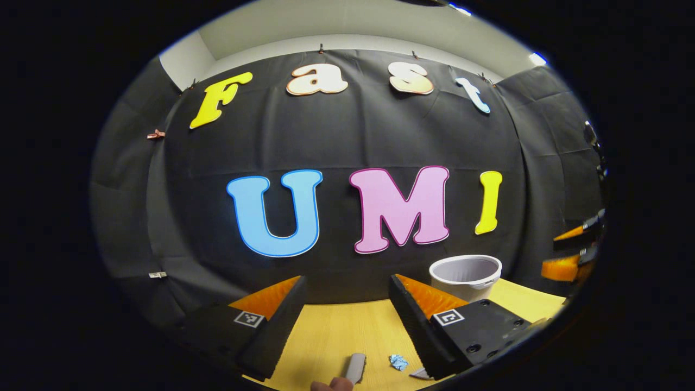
- the bin at column 467, row 277-to-spot at pixel column 417, row 96 depth gap: 15 cm
- measured depth of the spot at pixel column 467, row 234: 59 cm
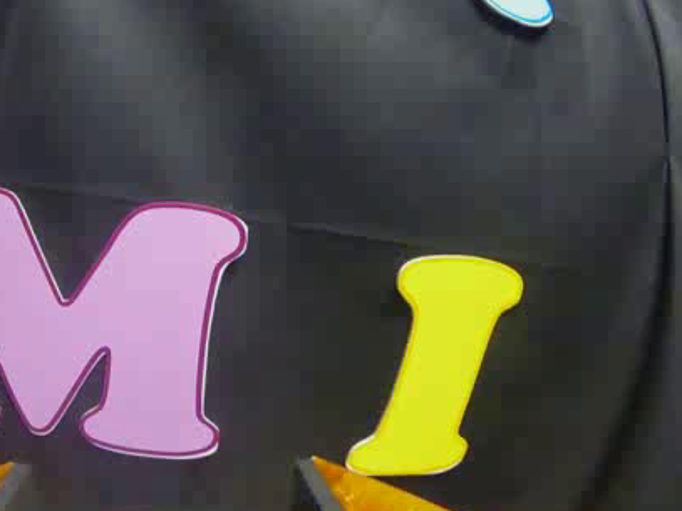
- the spot at pixel column 153, row 285-to-spot at pixel column 597, row 382 depth gap: 19 cm
- measured depth of the spot at pixel column 592, row 350: 70 cm
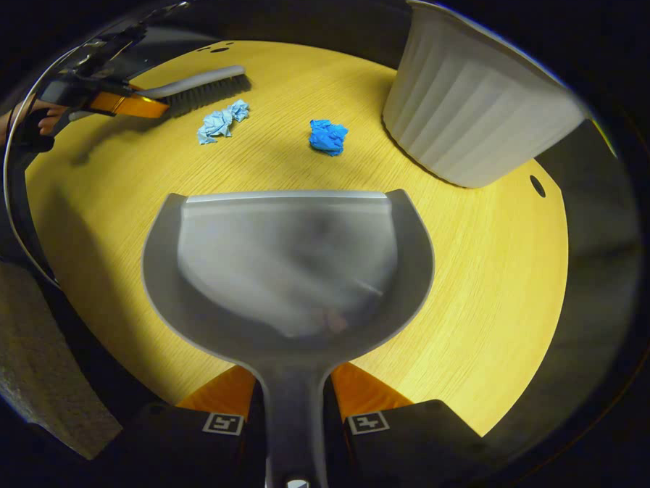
- the spot at pixel column 338, row 381-to-grey dustpan at column 288, row 265 depth gap: 7 cm
- measured depth of the spot at pixel column 470, row 173: 21 cm
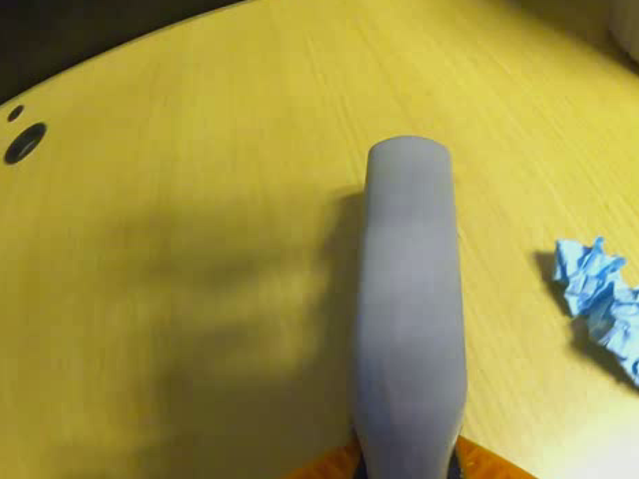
- the yellow wood-grain worktop at column 193, row 293-to-spot at pixel column 553, row 75 depth gap: 4 cm
- measured depth of the light blue paper wad at column 620, row 316: 14 cm
